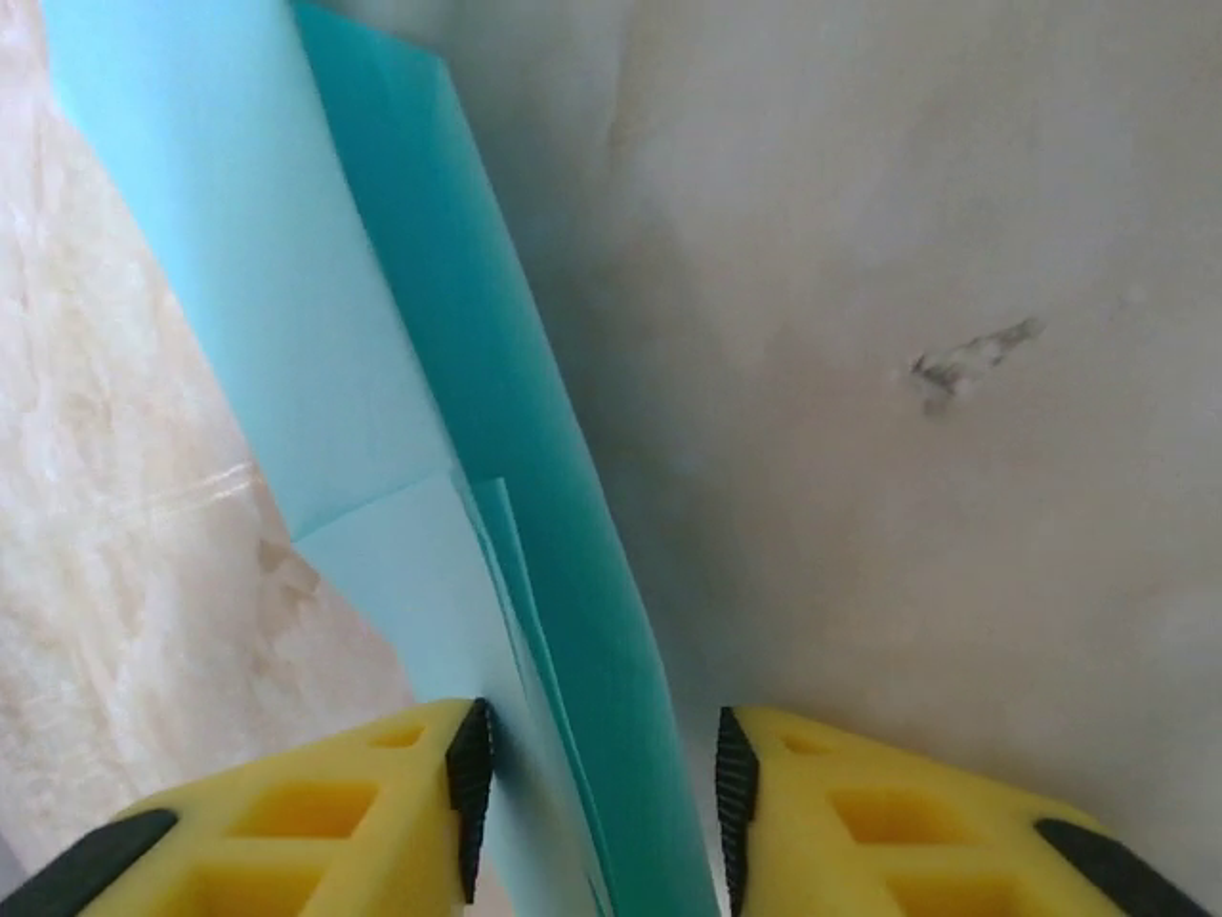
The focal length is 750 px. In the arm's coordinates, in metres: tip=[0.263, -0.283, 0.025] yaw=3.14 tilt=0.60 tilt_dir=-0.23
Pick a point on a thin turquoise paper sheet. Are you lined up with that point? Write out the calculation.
Thin turquoise paper sheet: pixel (193, 96)
Going straight down, the gripper lands at: (605, 739)
Offset right in the picture ≈ -0.075 m
Offset up in the picture ≈ 0.079 m
Picture right, in the arm's axes = (cos(yaw), sin(yaw)) = (cos(3.14), sin(3.14)) = (-1.000, 0.002)
Picture up, in the arm's axes = (-sin(yaw), cos(yaw)) = (-0.002, -1.000)
Move = offset right × picture right + offset up × picture up = -0.075 × (-1.000, 0.002) + 0.079 × (-0.002, -1.000) = (0.075, -0.079) m
Goal = tip + move = (0.263, -0.283) + (0.075, -0.079) = (0.338, -0.362) m
Length of the move = √(0.075² + (-0.079)²) = 0.109 m
Lined up (within 0.02 m)? 0.109 ≥ 0.02, so no
